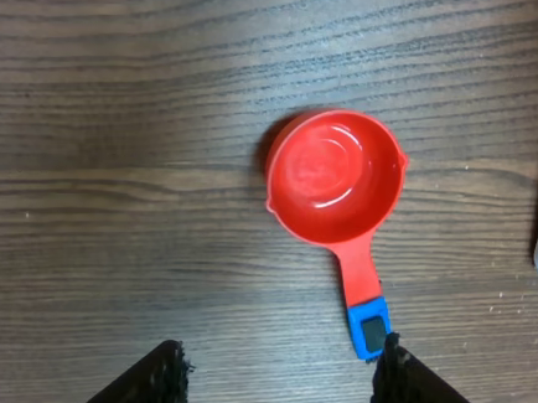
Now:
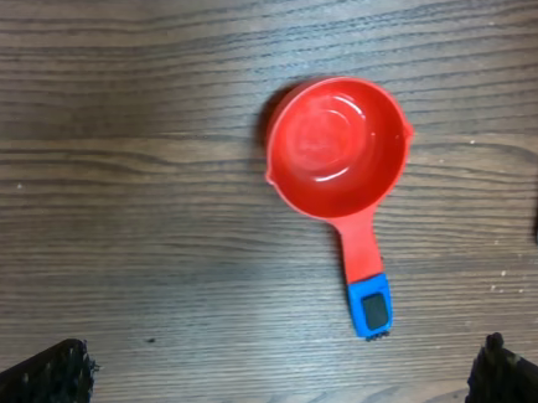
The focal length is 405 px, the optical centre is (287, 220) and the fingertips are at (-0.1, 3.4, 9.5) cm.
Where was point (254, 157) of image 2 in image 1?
[254, 184]
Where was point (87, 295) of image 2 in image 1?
[91, 320]
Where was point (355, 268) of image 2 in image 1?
[354, 292]
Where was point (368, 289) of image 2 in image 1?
[368, 312]
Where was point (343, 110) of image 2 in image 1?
[341, 140]
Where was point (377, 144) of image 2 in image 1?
[374, 172]
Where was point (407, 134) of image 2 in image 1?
[403, 162]
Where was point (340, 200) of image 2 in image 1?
[338, 226]
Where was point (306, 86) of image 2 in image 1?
[305, 118]
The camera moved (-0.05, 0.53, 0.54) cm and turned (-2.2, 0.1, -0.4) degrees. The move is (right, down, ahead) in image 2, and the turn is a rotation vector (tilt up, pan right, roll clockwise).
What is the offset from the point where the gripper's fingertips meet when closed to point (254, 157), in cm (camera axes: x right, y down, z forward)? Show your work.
In image 1: (254, 184)
Lens distortion: small, but the shift is too small to rely on once the turn is undone
Estimated depth ≈ 20.3 cm
Right of the camera = (x - centre x) · depth / focal length = (254 - 287) · 20.3 / 405 = -1.7 cm
Down from the camera = (y - centre y) · depth / focal length = (157 - 220) · 20.3 / 405 = -3.2 cm
From the fingertips = (right, down, depth) - fingertips = (-1.7, -3.2, 20.3) - (-0.1, 3.4, 9.5) = (-1.6, -6.6, 10.8) cm
Would the fingertips close on that exact spot? no
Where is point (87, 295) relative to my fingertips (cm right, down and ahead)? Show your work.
In image 1: (91, 320)
Lens distortion: small
With the camera's turn undone = (91, 320) rotated by (2.2, -0.1, 0.4) degrees = (91, 302)
Shift in y = 302 - 295 = 7 px, too small to triangulate
Estimated depth ≈ 21.5 cm
Right of the camera = (x - centre x) · depth / focal length = (87 - 287) · 21.5 / 405 = -10.6 cm
Down from the camera = (y - centre y) · depth / focal length = (295 - 220) · 21.5 / 405 = 4.0 cm
From the fingertips = (right, down, depth) - fingertips = (-10.6, 4.0, 21.5) - (-0.1, 3.4, 9.5) = (-10.5, 0.6, 12.0) cm
Would the fingertips close on that exact spot? no
